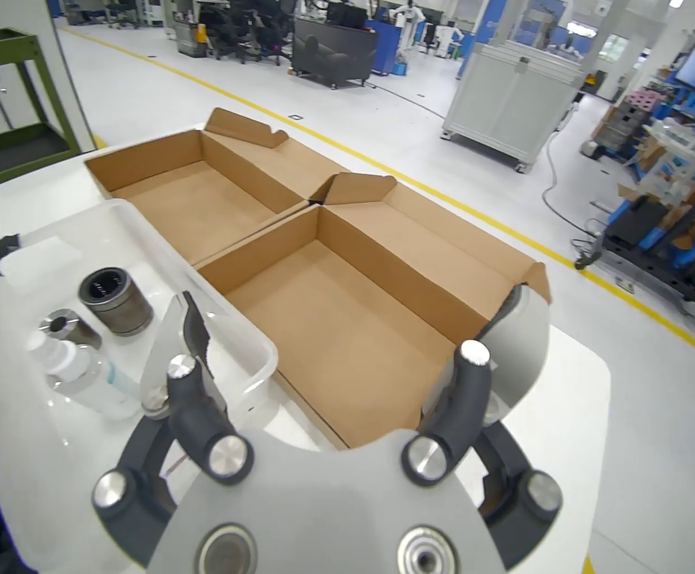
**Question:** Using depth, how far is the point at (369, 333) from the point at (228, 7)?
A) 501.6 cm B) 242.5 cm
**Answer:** A

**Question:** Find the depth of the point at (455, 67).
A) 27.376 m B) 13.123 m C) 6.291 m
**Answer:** C

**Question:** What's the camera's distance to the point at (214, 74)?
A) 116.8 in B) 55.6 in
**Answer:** A

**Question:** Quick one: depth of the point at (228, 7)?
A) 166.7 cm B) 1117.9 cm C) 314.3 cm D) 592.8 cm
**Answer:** C

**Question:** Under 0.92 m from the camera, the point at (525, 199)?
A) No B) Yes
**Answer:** A

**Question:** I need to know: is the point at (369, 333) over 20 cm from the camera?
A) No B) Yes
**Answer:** B

